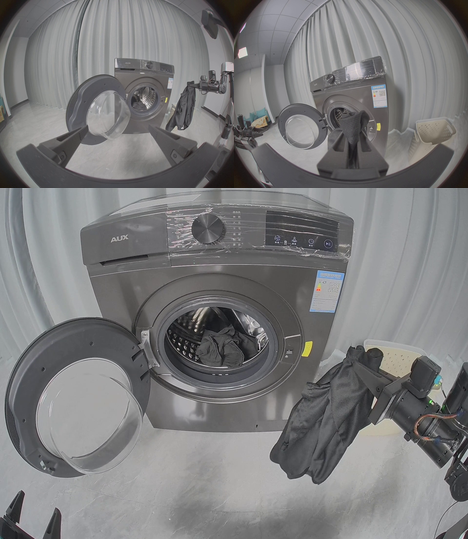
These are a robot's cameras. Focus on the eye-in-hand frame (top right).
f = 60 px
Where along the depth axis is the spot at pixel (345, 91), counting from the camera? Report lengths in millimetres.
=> about 362 mm
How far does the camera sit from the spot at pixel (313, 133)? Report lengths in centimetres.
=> about 38.8 cm
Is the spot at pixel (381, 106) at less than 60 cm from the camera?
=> yes
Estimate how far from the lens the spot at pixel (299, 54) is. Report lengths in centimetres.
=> about 123.5 cm
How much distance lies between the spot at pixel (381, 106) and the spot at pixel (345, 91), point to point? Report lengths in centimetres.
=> about 21.2 cm
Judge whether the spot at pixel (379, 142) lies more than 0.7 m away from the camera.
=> no
